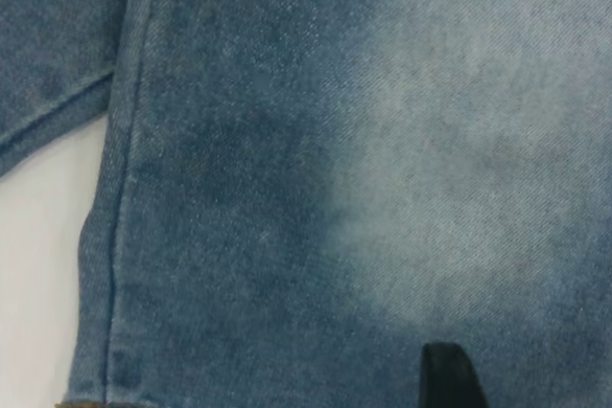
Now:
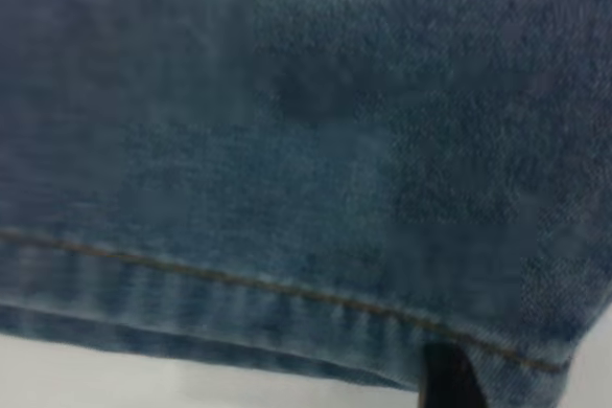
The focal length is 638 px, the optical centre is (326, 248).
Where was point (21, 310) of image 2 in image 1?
out of view
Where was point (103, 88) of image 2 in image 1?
[278, 346]
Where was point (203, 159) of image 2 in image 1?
[321, 397]
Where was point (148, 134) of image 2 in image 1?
[293, 376]
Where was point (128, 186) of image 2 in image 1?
[269, 403]
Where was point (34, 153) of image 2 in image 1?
[221, 372]
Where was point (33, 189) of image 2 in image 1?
[210, 393]
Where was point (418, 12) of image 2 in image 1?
[471, 348]
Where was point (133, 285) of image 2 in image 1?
out of view
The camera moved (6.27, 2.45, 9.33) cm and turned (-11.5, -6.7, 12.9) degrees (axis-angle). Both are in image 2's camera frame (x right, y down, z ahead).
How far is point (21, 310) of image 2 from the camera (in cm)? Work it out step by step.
Match in image 1: out of view, so can't triangulate
Depth by eye ≈ 16.1 cm
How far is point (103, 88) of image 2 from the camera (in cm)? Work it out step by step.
Match in image 1: (278, 346)
Lens distortion: small
Corrected for the turn = (278, 346) rotated by (11.5, 6.7, -12.9) degrees = (361, 218)
Shift in x = 361 − 103 = 258 px
Pixels from centre = 361 − 326 = 35 px
Depth = (focal length × move right − pixels from centre × move ahead) ÷ shift = (638 × 6.27 − 35 × 9.33) ÷ 258 = (4000.26 − 326.55) ÷ 258 = 3673.71 ÷ 258 = 14.2 cm
